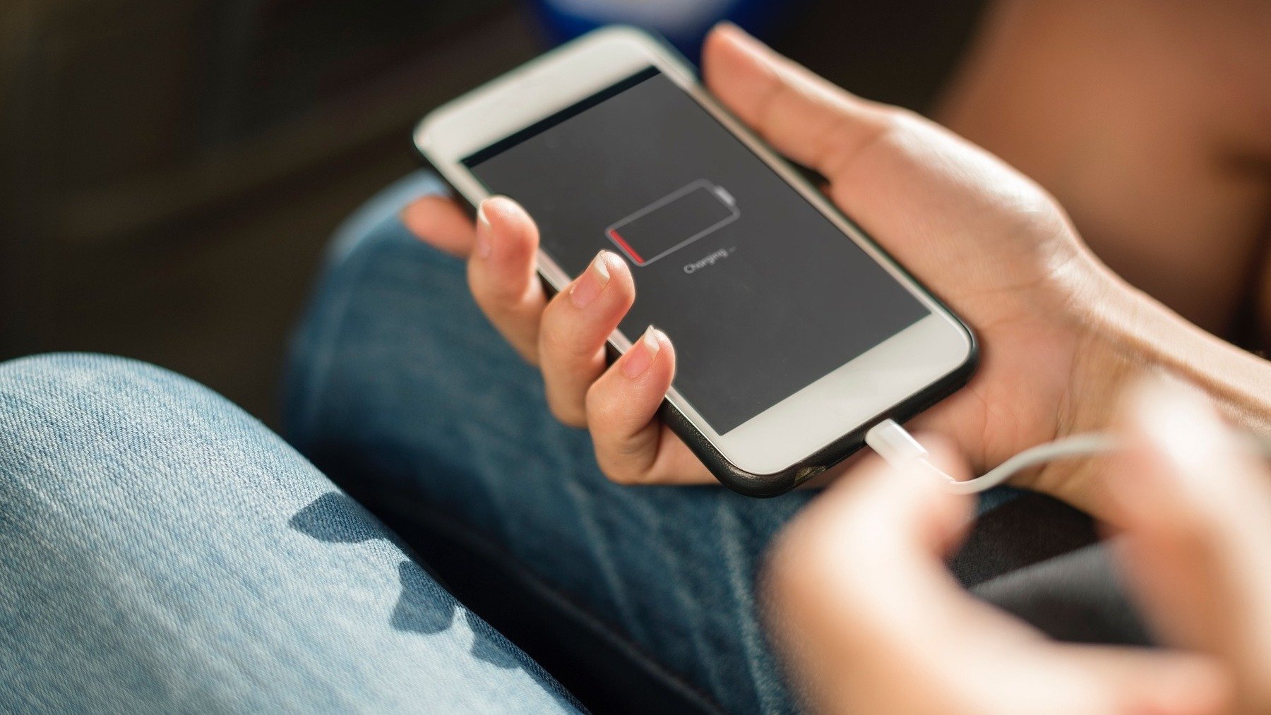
How far is the white charging cable located at (916, 455) located from the smartphone located at (708, 255)?
Just about 6.8 cm.
To pick up the smartphone located at (708, 255), how wide is it across?
5.8 cm wide.
